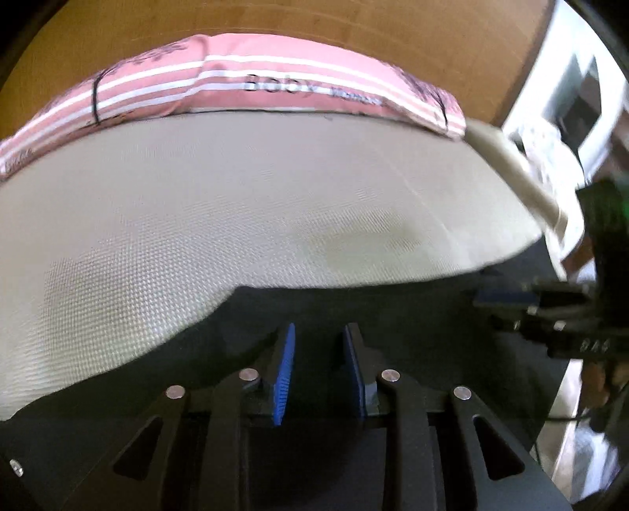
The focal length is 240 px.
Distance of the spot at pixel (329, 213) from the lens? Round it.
19 centimeters.
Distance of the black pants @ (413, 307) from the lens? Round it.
16 centimeters.
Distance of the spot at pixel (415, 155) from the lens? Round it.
31 centimeters.
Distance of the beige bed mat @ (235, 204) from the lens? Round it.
17 centimeters.
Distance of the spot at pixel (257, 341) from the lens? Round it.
12 centimeters.
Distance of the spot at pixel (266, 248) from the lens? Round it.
16 centimeters.
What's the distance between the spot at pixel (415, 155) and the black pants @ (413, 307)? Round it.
26 centimeters.
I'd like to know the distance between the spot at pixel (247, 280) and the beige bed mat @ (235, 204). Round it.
6 centimeters.
